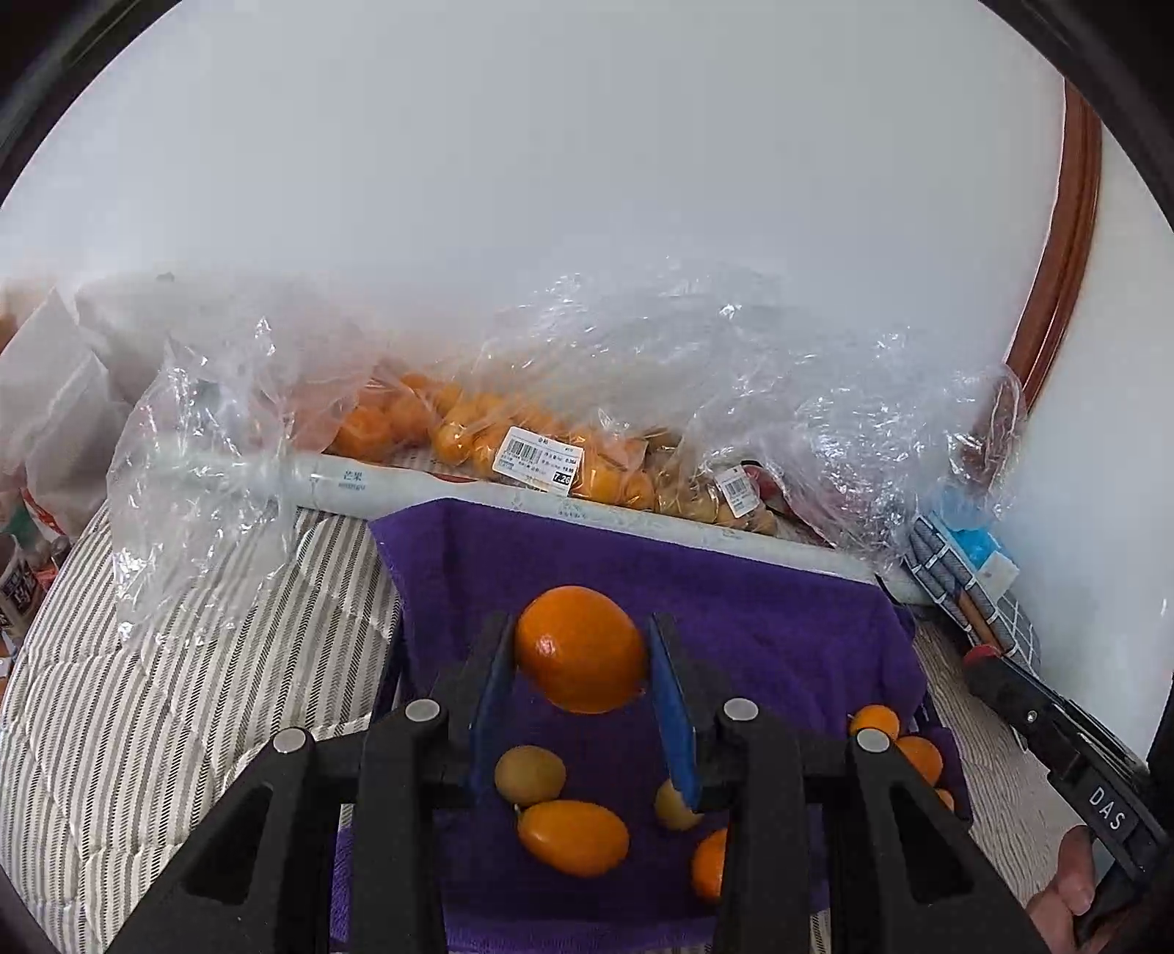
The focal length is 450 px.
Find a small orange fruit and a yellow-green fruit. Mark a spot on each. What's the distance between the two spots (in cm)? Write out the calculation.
Small orange fruit: pixel (585, 654), depth ≈ 10.6 cm
Yellow-green fruit: pixel (674, 813), depth ≈ 15.6 cm
Difference across the image ≈ 10.1 cm
Depth difference = 15.6 − 10.6 = 5.0 cm
Total distance = √(difference across the image² + depth difference²) = √(10.1² + 5.0²) = 11.3 cm
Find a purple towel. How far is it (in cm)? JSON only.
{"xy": [813, 647], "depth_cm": 26.5}
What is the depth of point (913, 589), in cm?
33.9
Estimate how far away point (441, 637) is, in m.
0.20
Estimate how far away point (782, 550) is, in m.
0.30
